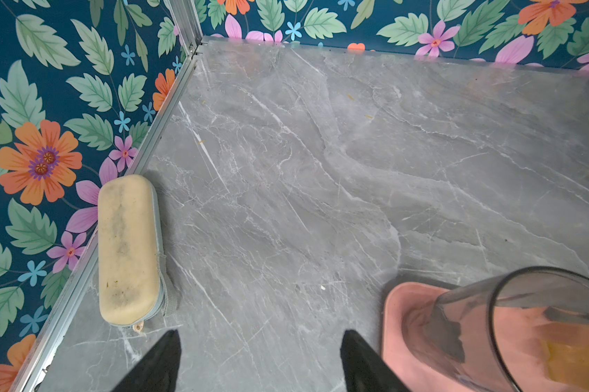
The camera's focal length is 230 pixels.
[request] The beige oblong case at pixel (128,248) is the target. Which way does the tray at pixel (401,325) have to move in the image to reach it, right or left?
[reply] left
[request] Which direction in the image, down or up, should the beige oblong case at pixel (128,248) be moved toward the tray at pixel (401,325)?
[reply] down
